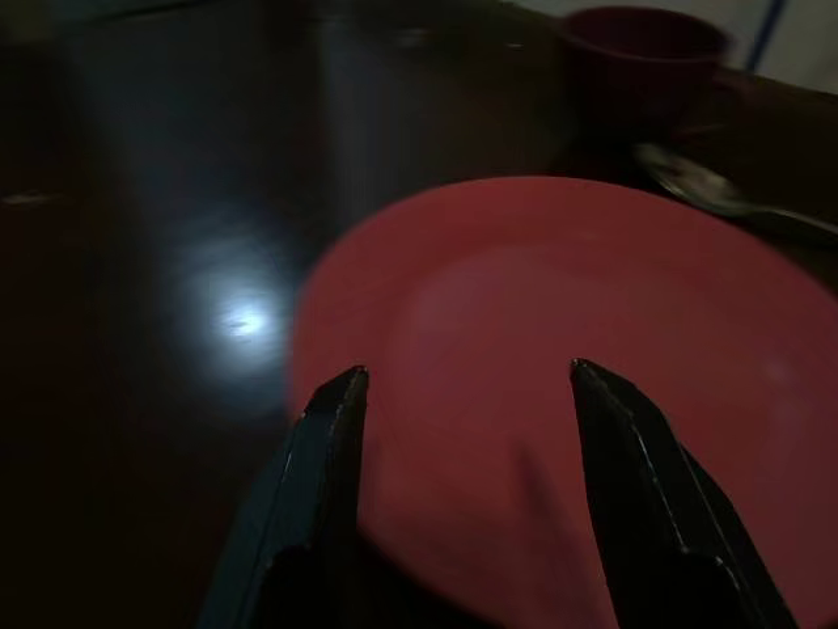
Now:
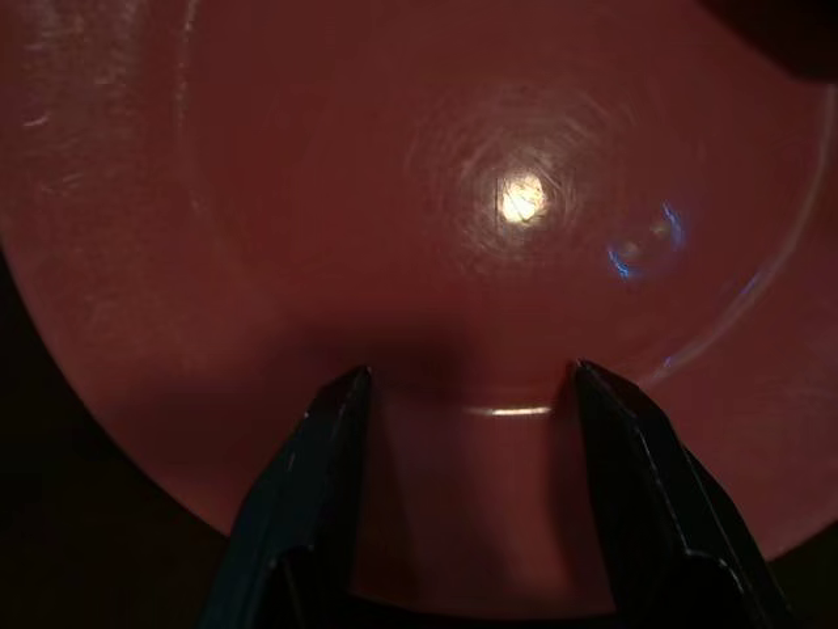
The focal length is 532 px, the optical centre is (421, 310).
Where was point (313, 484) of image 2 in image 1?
on the gripper
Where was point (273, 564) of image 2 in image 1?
on the gripper
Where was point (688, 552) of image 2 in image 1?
on the gripper
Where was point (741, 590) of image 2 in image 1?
on the gripper
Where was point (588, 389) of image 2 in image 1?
on the gripper
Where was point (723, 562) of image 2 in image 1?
on the gripper
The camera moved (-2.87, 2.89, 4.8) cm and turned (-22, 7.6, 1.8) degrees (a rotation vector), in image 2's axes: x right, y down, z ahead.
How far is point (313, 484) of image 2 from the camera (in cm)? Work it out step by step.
Same point in image 1: it moves with the camera, so can't triangulate
Depth ≈ 7.4 cm
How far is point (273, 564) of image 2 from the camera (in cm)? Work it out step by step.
Same point in image 1: it moves with the camera, so can't triangulate
Depth ≈ 6.4 cm
